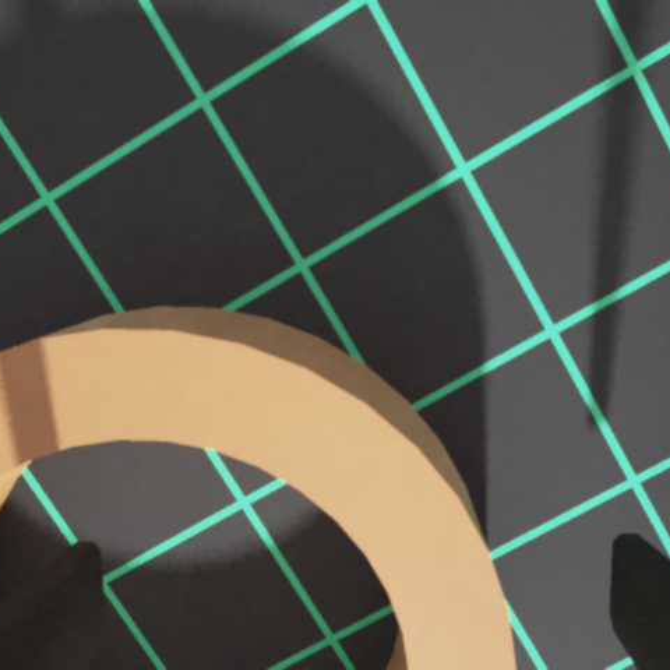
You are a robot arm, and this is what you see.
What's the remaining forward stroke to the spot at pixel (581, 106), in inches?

0.5 in

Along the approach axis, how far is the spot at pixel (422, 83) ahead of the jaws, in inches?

0.5 in

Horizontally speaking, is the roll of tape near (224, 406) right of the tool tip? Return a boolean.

False

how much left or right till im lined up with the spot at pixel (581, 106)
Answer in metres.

Right: 0.036 m

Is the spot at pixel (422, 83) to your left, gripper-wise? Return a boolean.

False

